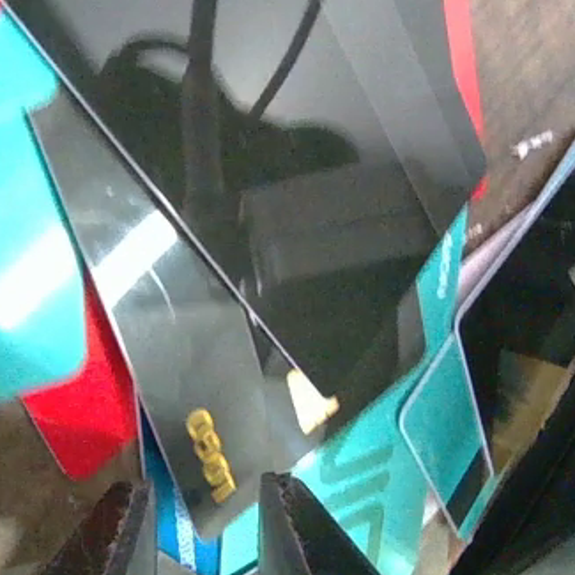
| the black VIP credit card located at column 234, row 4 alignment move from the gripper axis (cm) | right 0.3, up 6.5 |
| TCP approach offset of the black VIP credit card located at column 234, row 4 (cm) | 1.9 |
